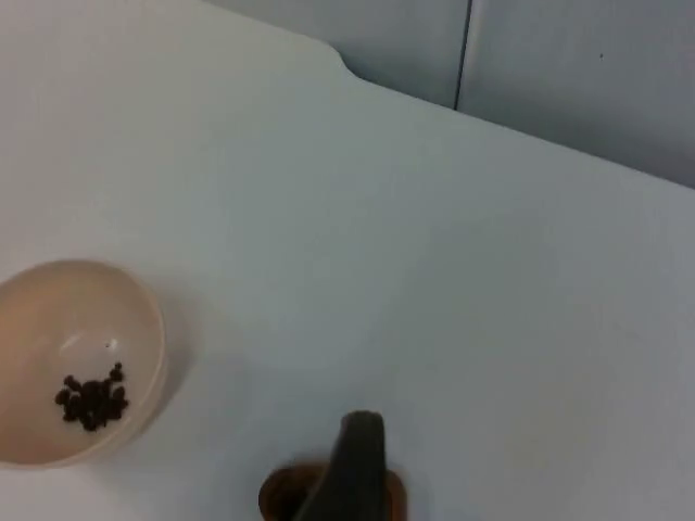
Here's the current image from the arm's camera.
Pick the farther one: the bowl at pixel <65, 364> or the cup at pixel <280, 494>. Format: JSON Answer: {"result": "bowl"}
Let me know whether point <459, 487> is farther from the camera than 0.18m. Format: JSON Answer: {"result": true}
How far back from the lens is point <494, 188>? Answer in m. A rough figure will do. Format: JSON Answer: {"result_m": 0.55}
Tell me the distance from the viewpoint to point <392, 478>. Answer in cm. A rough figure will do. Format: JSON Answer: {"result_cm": 42}
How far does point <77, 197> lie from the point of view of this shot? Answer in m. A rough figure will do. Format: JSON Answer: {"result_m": 0.57}
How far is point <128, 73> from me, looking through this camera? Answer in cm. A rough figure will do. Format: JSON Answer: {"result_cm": 64}
